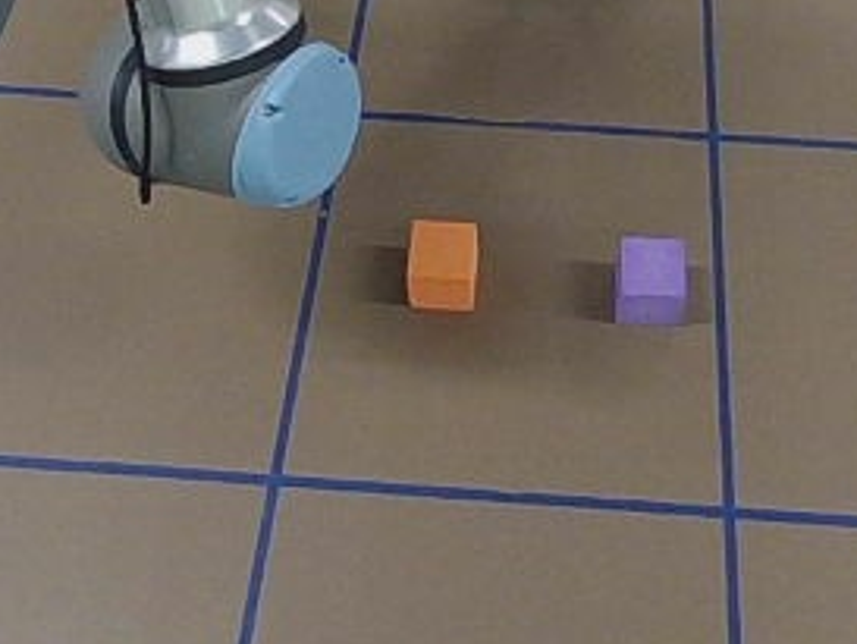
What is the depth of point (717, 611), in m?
0.96
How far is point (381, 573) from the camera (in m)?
0.97
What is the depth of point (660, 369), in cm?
107.7
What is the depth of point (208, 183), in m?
0.81
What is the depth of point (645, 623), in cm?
95.1
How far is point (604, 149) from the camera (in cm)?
122.2
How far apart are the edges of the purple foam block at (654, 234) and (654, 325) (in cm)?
8.7
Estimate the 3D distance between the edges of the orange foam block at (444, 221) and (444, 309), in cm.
8.6
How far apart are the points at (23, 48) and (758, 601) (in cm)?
95.2
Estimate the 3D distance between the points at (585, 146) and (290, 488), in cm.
45.8
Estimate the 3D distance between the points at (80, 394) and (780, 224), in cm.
69.3
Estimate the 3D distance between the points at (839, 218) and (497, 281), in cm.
35.6
